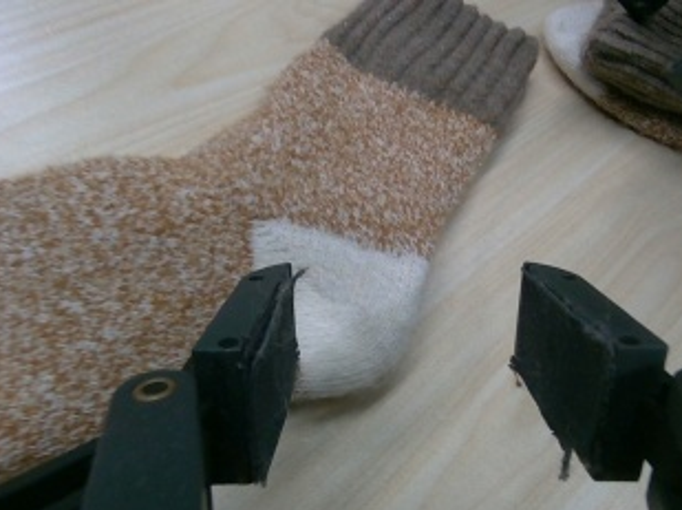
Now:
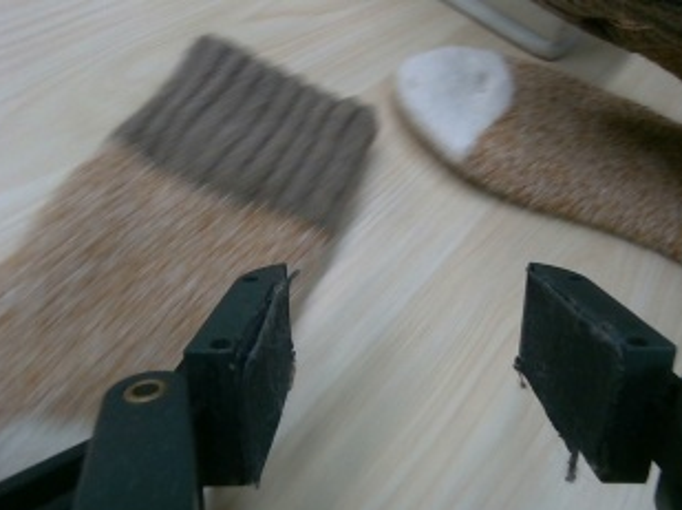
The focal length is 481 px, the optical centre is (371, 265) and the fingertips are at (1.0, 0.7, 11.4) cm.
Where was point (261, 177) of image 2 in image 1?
[445, 80]
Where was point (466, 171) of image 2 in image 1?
[606, 104]
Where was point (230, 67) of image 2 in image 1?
out of view
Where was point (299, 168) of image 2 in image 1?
[476, 77]
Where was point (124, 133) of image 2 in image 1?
[331, 36]
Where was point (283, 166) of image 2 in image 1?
[463, 74]
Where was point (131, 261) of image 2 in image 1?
[345, 126]
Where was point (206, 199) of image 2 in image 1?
[399, 92]
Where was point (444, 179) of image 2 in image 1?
[589, 112]
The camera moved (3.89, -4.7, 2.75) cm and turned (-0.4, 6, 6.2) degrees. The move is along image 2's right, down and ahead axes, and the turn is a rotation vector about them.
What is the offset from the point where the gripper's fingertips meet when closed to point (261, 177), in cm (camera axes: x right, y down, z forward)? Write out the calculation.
Match in image 1: (445, 80)
Lens distortion: small
Without the rotation = (445, 80) rotated by (0.4, -6, -6.2) degrees = (374, 74)
Shift in x = 374 - 261 = 113 px
Pixels from centre = 374 - 371 = 3 px
Depth = (focal length * move right - pixels from centre * move ahead) / shift = (481 * 3.89 - 3 * 2.75) / 113 = (1871.09 - 8.25) / 113 = 1862.84 / 113 = 16.5 cm
Right of the camera = (x - centre x) * depth / focal length = (261 - 371) * 16.5 / 481 = -3.8 cm
Down from the camera = (y - centre y) * depth / focal length = (177 - 265) * 16.5 / 481 = -3.0 cm
From the fingertips = (right, down, depth) - fingertips = (-3.8, -3.0, 16.5) - (1.0, 0.7, 11.4) = (-4.8, -3.7, 5.1) cm
Between the fingers? no
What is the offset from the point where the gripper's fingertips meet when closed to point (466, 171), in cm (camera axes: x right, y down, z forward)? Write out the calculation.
Match in image 1: (606, 104)
Lens distortion: small
Without the rotation = (606, 104) rotated by (0.4, -6, -6.2) degrees = (529, 86)
Shift in y = 86 - 171 = -85 px
Pixels from centre = 86 - 265 = -179 px
Depth = (focal length * move down - pixels from centre * move ahead) / shift = (481 * (-4.7) - (-179) * 2.75) / (-85) = (-2260.7 - (-492.25)) / (-85) = -1768.45 / (-85) = 20.8 cm
Right of the camera = (x - centre x) * depth / focal length = (466 - 371) * 20.8 / 481 = 4.1 cm
Down from the camera = (y - centre y) * depth / focal length = (171 - 265) * 20.8 / 481 = -4.1 cm
From the fingertips = (right, down, depth) - fingertips = (4.1, -4.1, 20.8) - (1.0, 0.7, 11.4) = (3.1, -4.8, 9.4) cm
Between the fingers? no
